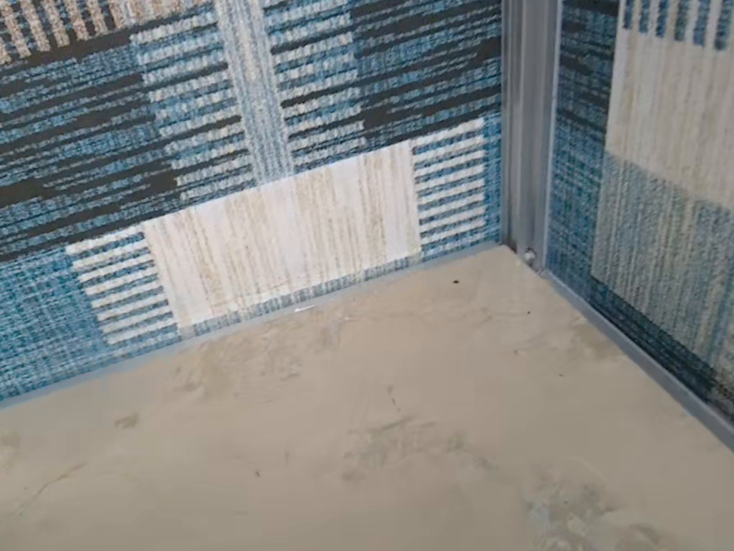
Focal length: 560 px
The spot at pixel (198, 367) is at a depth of 47.3 cm.
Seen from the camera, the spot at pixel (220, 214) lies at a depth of 50.2 cm.
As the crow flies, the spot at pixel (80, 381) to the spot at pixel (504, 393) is 36.5 cm.
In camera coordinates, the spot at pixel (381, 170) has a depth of 53.7 cm.
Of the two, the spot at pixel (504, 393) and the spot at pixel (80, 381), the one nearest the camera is the spot at pixel (504, 393).
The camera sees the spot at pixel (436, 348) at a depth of 46.3 cm.
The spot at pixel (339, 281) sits 57.2 cm from the camera.
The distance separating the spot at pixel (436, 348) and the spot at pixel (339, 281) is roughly 14.7 cm.
